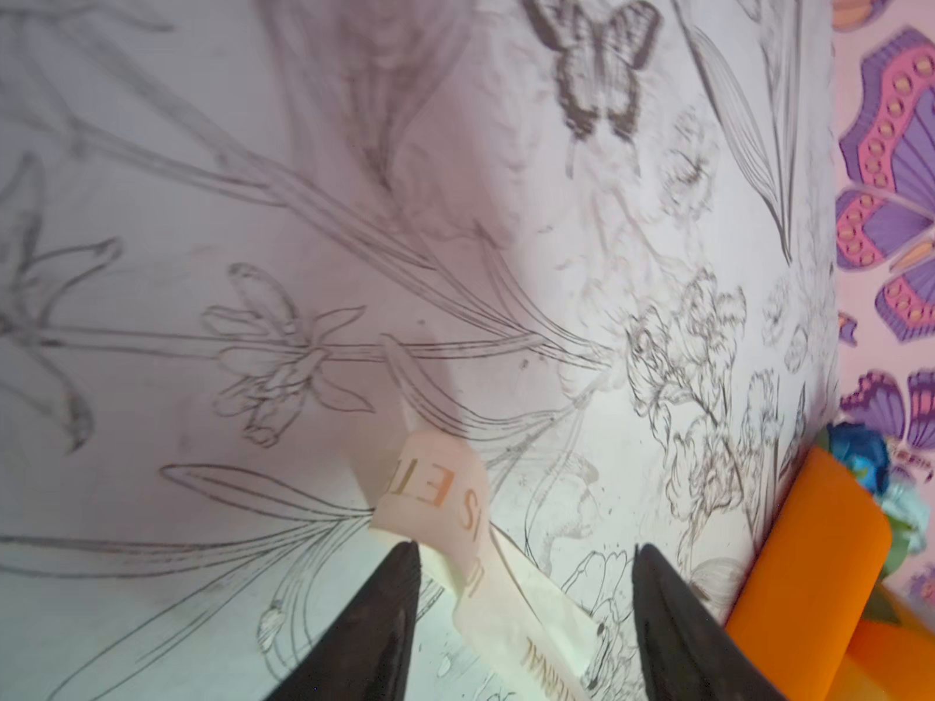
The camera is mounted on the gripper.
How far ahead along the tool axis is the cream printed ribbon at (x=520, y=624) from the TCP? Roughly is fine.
Approx. 3 centimetres.
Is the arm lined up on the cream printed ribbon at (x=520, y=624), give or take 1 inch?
no
